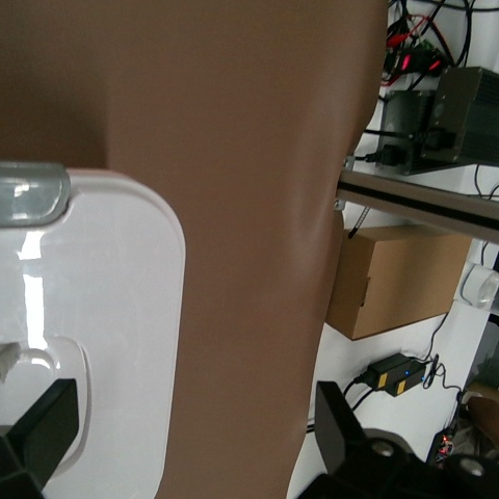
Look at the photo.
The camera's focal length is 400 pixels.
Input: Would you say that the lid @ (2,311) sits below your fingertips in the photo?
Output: No.
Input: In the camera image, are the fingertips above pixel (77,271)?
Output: No.
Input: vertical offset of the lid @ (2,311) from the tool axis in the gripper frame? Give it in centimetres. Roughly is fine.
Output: Shift 2 centimetres up.
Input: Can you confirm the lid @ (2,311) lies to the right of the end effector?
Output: no
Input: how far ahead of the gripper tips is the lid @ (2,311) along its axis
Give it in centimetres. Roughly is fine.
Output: Close to 8 centimetres.
